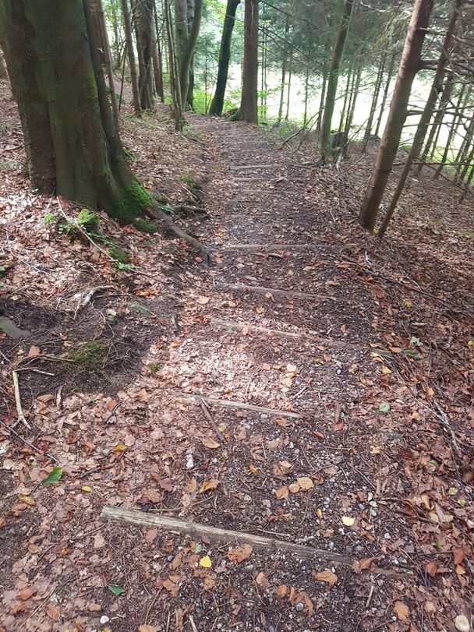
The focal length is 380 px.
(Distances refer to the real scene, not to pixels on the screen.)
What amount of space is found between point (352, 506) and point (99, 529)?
6.20 ft

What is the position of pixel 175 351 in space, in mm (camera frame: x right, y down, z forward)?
(-705, 399, 4266)

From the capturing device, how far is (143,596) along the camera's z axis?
7.63ft

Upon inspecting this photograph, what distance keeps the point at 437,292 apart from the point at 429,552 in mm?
4924

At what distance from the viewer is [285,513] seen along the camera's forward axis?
2885 mm

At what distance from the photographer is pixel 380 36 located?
7.85 meters

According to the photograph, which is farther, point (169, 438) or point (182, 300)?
point (182, 300)

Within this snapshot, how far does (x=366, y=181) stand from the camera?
1347cm

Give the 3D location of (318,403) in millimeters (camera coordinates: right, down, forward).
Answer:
(829, 889, 3816)

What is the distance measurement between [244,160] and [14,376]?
9.88 metres

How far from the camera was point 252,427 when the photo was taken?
352 centimetres

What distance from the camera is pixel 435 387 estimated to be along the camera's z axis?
4.20 meters

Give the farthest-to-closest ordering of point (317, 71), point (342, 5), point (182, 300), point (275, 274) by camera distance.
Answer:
point (317, 71) > point (342, 5) > point (275, 274) > point (182, 300)

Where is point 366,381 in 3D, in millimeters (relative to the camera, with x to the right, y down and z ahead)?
(1408, 715, 4094)

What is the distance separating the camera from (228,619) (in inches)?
90.2

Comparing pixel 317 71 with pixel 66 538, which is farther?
pixel 317 71

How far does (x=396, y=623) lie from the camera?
234 centimetres

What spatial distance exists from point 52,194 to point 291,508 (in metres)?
4.99

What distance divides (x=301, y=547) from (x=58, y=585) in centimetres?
159

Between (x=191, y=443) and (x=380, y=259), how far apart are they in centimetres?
508

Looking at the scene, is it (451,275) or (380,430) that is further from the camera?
(451,275)

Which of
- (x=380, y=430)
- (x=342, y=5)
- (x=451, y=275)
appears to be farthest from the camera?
(x=342, y=5)

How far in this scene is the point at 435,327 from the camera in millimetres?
5293
